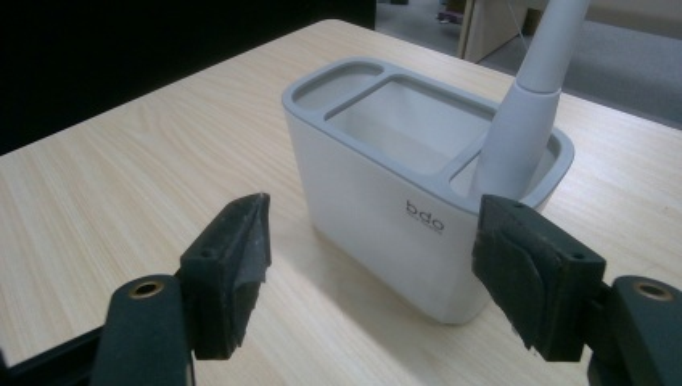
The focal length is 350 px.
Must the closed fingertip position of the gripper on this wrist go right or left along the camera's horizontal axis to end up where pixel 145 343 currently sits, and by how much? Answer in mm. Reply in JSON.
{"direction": "left", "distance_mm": 38}

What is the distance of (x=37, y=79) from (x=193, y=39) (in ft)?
1.139

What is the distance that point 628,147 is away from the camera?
0.331 metres

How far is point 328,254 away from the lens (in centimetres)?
26.2

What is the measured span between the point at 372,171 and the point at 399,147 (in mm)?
96

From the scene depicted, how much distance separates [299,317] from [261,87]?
12.09 inches

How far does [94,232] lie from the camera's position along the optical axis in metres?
0.289

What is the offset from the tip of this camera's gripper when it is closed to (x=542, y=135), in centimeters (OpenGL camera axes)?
(7.0, 2.9, -2.3)

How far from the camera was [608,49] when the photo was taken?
1.917 m

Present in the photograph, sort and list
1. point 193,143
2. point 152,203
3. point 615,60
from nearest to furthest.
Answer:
1. point 152,203
2. point 193,143
3. point 615,60

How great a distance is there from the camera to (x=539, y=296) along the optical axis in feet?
0.238

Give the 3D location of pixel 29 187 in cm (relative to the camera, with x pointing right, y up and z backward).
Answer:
(-29.7, 0.5, -33.1)

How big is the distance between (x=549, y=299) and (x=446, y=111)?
0.157 m

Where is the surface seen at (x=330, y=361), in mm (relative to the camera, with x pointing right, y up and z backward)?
(-6, -101, -210)

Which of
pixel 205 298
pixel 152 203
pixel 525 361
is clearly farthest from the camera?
pixel 152 203

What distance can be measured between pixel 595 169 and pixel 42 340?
448 millimetres

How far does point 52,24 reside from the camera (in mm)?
631

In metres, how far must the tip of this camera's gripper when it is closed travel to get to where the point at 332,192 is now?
0.105

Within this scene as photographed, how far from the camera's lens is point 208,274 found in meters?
0.067

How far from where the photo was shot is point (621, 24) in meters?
1.298

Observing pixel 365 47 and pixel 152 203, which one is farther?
pixel 365 47

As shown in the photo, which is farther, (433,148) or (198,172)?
(198,172)

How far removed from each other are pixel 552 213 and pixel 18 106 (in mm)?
852

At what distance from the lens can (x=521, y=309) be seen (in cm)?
7.9

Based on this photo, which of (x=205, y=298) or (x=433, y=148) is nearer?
(x=205, y=298)

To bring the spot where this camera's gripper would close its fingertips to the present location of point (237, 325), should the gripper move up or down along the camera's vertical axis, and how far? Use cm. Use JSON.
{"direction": "down", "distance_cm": 2.2}

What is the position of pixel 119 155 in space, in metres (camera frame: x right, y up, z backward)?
(-0.227, 0.039, -0.358)
